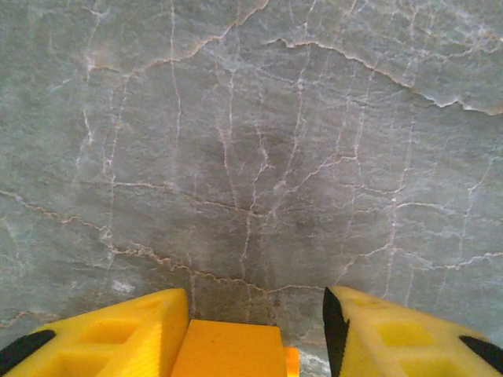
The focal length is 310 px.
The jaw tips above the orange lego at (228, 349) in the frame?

yes

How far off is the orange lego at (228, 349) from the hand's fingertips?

~1.6 centimetres

